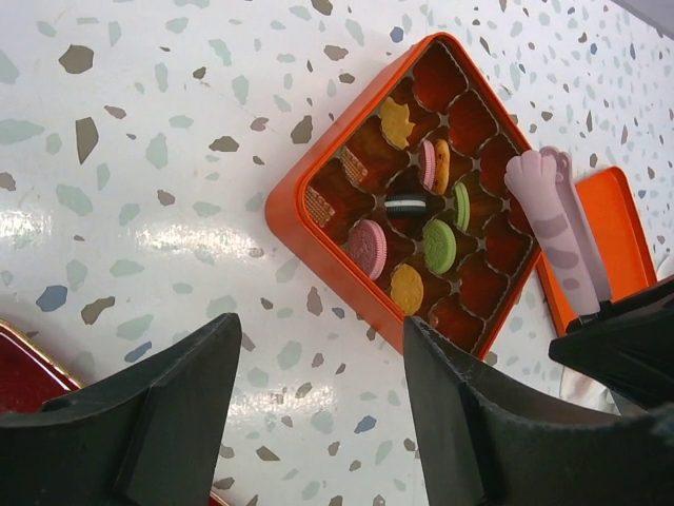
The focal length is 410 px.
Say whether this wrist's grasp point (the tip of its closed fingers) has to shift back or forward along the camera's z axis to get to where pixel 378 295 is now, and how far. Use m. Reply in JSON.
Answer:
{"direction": "forward", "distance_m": 0.107}

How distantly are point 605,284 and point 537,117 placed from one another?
0.258m

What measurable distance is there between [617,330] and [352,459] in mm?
200

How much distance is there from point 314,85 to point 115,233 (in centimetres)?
17.1

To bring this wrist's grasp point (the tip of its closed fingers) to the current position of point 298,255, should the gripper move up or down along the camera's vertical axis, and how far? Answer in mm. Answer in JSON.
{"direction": "up", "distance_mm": 25}

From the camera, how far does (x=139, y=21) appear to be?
0.812 feet

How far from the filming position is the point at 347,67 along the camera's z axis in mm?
317

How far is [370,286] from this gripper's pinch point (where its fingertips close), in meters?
0.107

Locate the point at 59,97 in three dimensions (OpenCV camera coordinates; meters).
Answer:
(-0.159, -0.088, 0.226)

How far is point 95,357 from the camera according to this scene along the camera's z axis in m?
0.229

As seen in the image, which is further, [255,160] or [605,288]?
[255,160]

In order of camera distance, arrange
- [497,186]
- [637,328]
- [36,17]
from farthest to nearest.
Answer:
1. [497,186]
2. [36,17]
3. [637,328]

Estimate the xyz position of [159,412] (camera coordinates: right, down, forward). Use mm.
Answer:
(-37, 31, 82)

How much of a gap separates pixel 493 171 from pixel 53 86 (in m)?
0.302

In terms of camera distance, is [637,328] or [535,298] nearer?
[637,328]

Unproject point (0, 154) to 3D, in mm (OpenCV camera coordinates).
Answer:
(-180, -53, 213)

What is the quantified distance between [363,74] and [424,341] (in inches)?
10.59

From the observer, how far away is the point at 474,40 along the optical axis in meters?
0.386

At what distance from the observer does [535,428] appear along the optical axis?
0.161 feet

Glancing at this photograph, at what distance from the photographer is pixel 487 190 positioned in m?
0.330

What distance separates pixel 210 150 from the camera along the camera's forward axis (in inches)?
10.42

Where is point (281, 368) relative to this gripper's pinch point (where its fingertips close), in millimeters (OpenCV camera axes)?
(-34, 53, 134)

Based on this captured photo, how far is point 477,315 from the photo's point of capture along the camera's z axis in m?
0.310

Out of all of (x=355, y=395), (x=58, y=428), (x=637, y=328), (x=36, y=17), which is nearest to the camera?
(x=58, y=428)

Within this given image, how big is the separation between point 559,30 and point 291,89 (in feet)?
1.137

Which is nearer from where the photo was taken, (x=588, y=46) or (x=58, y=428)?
(x=58, y=428)

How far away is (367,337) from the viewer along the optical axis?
0.316 metres
